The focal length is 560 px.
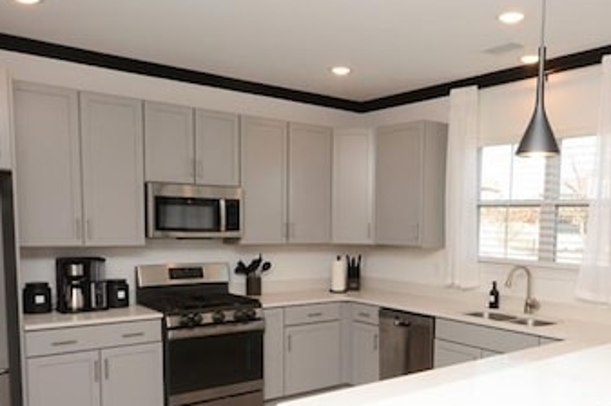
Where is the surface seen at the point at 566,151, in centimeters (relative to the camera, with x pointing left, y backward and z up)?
(-186, -388, 37)

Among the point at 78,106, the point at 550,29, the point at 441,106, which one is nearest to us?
the point at 550,29

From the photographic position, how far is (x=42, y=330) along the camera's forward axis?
3.56 m

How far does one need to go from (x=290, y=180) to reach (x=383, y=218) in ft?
2.84

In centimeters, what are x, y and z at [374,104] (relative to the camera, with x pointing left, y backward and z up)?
(-69, -557, 93)

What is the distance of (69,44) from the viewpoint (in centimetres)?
422

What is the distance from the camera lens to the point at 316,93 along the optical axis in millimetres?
5382

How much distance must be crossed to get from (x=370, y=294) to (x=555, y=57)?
2486 millimetres

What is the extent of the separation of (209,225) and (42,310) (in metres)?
1.28

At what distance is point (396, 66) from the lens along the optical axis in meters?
4.30

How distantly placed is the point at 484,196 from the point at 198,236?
7.47ft

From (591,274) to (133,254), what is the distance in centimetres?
334

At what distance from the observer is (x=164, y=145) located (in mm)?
4375

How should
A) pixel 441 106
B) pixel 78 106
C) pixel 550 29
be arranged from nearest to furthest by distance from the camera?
pixel 550 29 < pixel 78 106 < pixel 441 106

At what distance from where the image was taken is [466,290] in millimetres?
4472

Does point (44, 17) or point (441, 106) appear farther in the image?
point (441, 106)

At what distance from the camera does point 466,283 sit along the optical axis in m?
4.42

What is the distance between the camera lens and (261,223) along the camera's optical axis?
4822mm

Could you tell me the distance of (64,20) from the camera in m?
3.70

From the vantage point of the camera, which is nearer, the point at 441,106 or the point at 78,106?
the point at 78,106

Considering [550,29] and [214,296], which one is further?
[214,296]

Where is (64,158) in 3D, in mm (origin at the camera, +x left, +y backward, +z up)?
(1545, -3998, 262)

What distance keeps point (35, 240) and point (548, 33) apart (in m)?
3.46
